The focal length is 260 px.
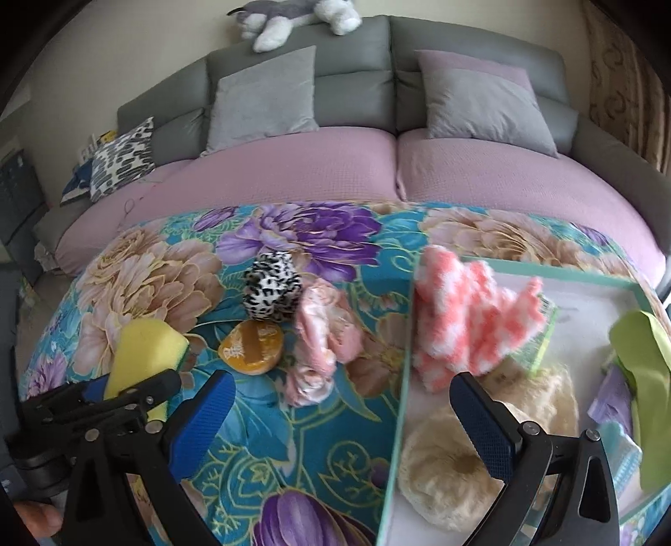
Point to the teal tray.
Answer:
[416, 404]

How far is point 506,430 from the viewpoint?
2.45 inches

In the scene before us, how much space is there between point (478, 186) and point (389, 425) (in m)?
0.397

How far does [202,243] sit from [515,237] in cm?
40.4

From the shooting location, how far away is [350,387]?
0.563ft

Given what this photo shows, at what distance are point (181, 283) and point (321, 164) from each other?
1.116 feet

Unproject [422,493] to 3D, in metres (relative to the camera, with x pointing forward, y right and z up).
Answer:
(0.103, 0.044, -0.105)

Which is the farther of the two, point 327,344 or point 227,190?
point 227,190

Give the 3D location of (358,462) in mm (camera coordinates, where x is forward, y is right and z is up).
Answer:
(137, 12, -103)

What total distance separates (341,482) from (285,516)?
1.76 inches

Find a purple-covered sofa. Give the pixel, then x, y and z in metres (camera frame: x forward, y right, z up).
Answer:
(335,167), at (0.441, -0.008, 0.242)

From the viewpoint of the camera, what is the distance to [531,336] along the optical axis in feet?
0.364

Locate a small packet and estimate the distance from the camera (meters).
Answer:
(541, 348), 0.115 meters

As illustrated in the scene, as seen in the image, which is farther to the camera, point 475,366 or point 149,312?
point 149,312

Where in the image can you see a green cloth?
[646, 378]

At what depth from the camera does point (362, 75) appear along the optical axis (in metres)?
0.649

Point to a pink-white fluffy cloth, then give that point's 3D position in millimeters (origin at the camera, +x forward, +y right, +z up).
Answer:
[466, 318], at (136, 73, -13)

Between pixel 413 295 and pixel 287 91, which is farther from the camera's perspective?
pixel 287 91

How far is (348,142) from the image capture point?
55.2 cm

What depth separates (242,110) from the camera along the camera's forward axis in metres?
0.627

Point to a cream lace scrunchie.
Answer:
(453, 470)

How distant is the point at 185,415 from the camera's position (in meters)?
0.072

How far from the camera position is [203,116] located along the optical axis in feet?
2.640
